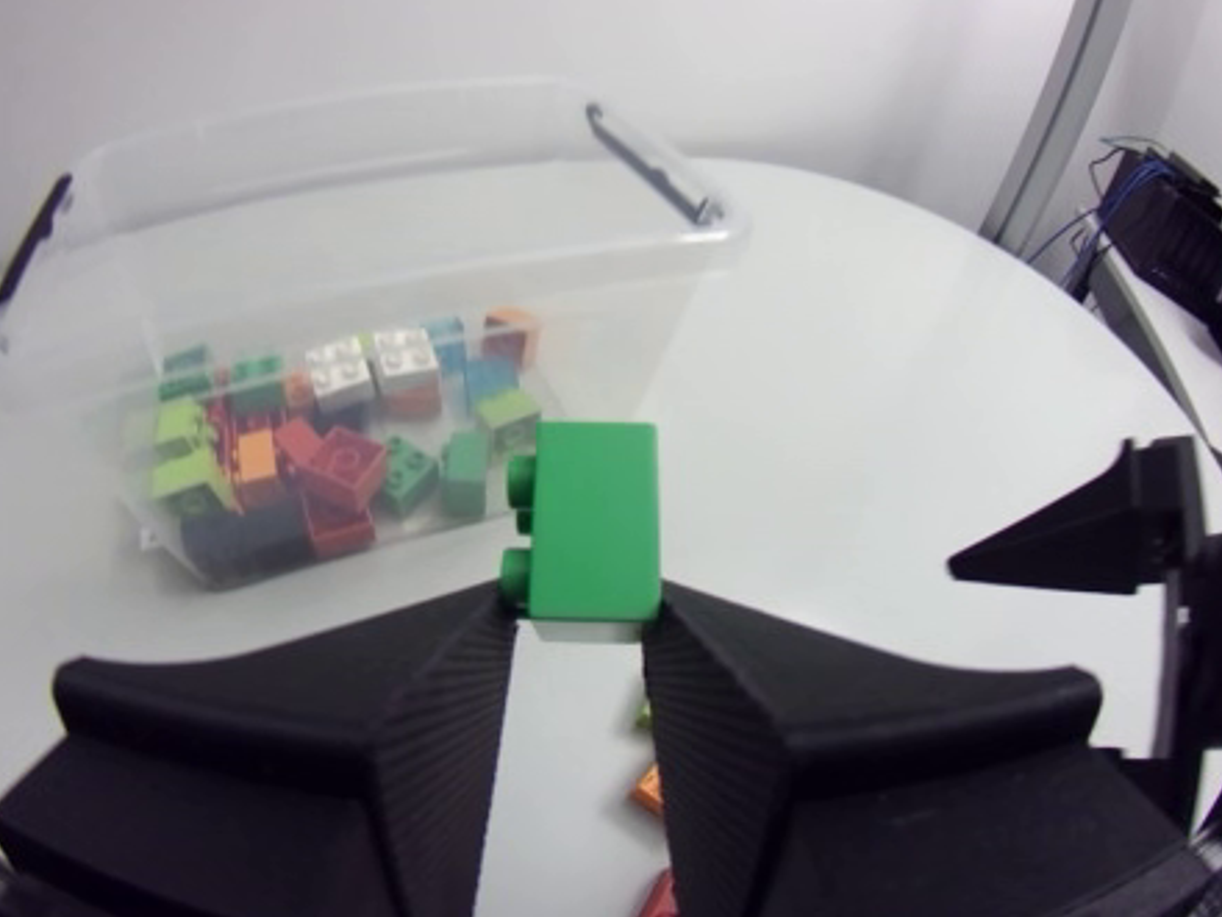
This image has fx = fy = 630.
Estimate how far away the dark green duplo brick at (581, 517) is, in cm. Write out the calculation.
Physical size ≈ 3.4 cm
Edge pixels: (578, 625), (584, 425)
Apparent size = √((584 - 578)² + (625 - 425)²) = 200 px
Distance = focal length · physical size / apparent size = 630 · 3.4 / 200 = 10.7 cm
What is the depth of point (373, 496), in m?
0.267
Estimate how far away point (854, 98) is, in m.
0.732
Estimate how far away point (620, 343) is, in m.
0.252
